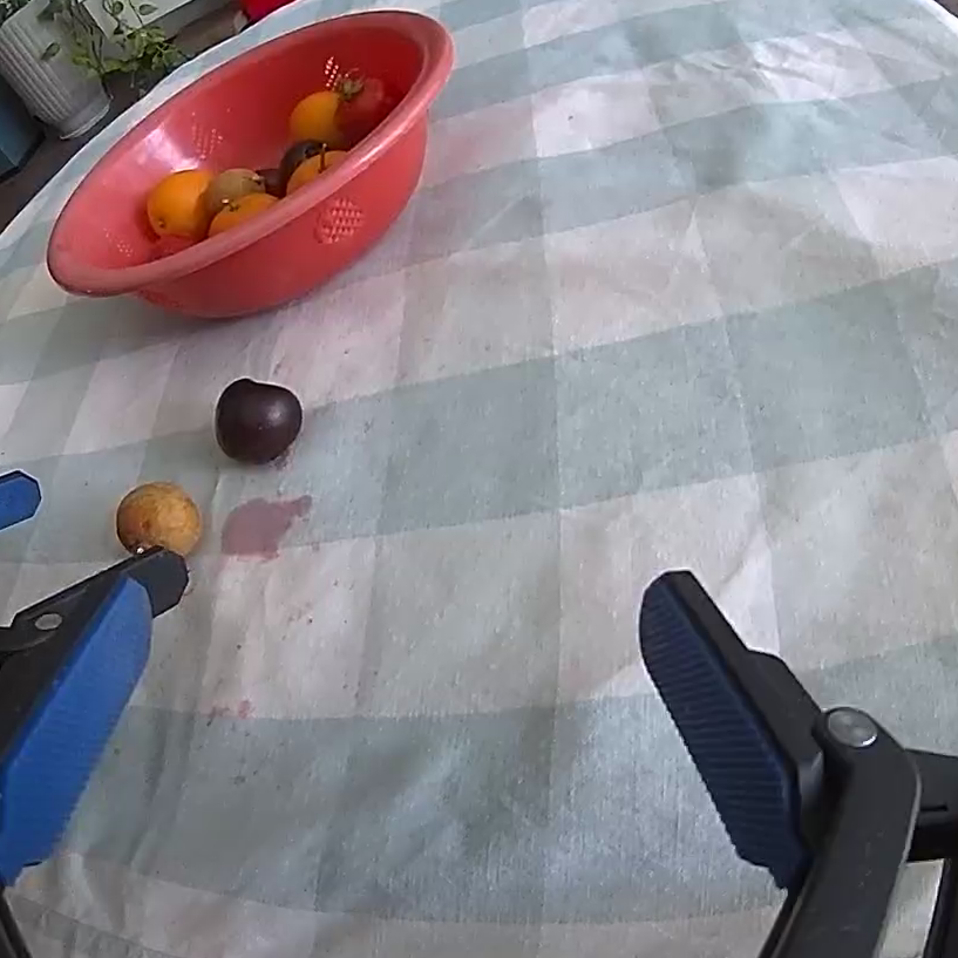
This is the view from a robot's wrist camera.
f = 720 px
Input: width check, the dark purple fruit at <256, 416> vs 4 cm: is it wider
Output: no
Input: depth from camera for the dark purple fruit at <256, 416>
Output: ~23.1 cm
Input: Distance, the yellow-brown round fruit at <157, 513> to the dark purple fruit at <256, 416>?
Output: ~4.5 cm
